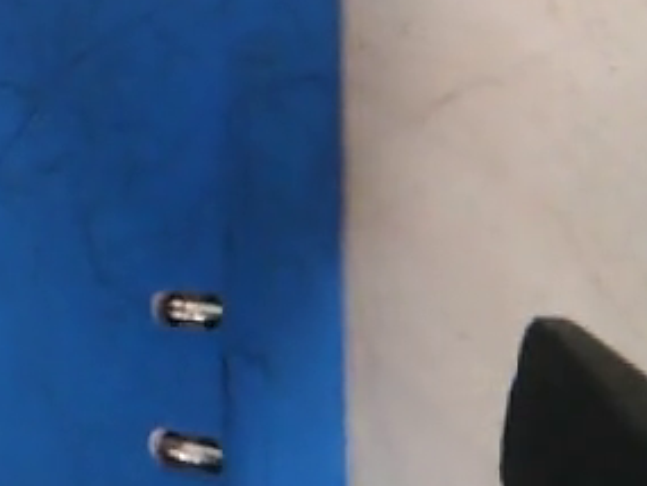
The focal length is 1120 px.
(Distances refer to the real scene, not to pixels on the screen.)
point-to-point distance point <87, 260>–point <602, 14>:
3.4 inches
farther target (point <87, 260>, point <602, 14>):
Point <87, 260>
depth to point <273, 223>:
6.2 inches
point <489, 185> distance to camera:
6.0 inches
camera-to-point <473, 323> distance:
6.1 inches
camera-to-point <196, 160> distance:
6.3 inches
